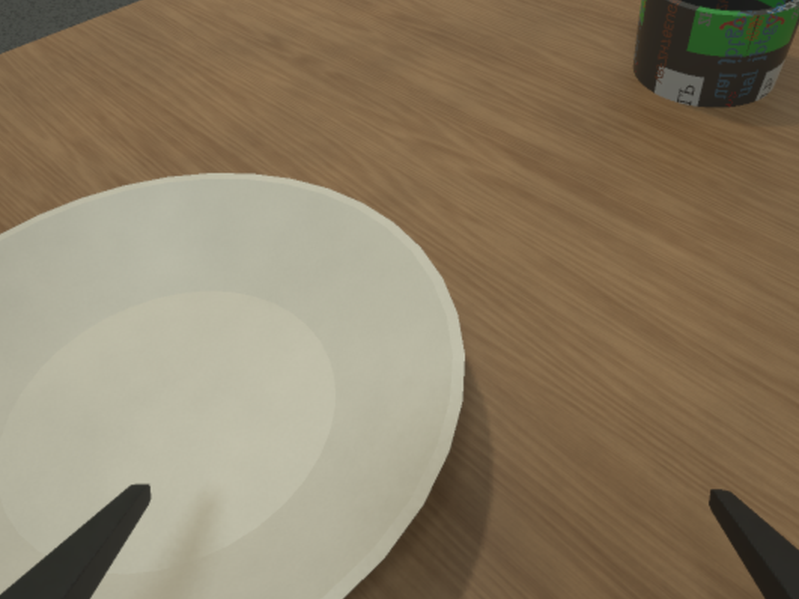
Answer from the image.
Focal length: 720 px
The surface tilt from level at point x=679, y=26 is 89°.
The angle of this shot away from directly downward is 43°.
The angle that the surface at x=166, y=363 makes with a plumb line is 90°.
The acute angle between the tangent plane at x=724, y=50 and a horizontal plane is 88°.
